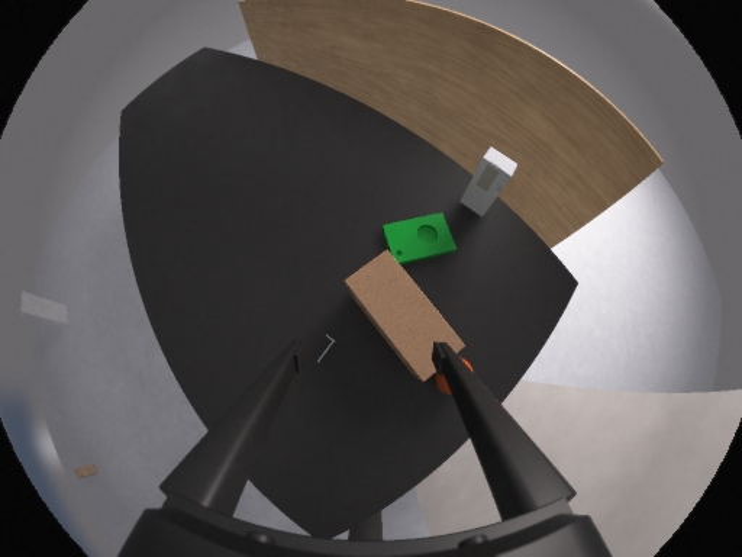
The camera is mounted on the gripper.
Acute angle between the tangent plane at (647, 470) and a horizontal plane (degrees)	90
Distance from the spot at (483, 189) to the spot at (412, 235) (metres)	0.112
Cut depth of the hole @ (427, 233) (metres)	0.007
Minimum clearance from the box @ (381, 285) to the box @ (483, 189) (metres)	0.151
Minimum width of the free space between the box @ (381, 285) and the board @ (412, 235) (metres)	0.010
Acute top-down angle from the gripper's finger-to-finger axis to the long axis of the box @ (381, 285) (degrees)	52
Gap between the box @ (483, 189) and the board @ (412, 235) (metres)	0.041
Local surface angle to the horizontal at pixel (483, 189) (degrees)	90
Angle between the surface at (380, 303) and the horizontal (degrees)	0
